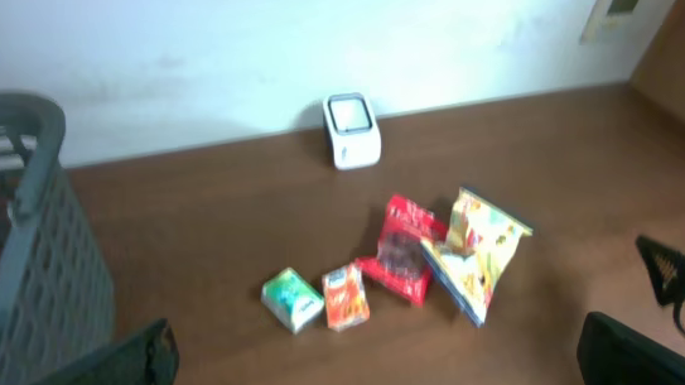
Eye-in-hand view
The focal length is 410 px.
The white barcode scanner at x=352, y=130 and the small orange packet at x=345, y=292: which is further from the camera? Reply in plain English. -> Of the white barcode scanner at x=352, y=130 and the small orange packet at x=345, y=292, the more remote from the camera is the white barcode scanner.
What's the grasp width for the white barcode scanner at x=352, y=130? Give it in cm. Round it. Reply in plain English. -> The width across the white barcode scanner at x=352, y=130 works out to 9 centimetres.
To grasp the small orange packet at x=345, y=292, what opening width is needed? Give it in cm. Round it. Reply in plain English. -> The small orange packet at x=345, y=292 measures 5 centimetres across.
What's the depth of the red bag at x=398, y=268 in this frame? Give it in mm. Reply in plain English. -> Relative to the camera, the red bag at x=398, y=268 sits at a depth of 581 millimetres.
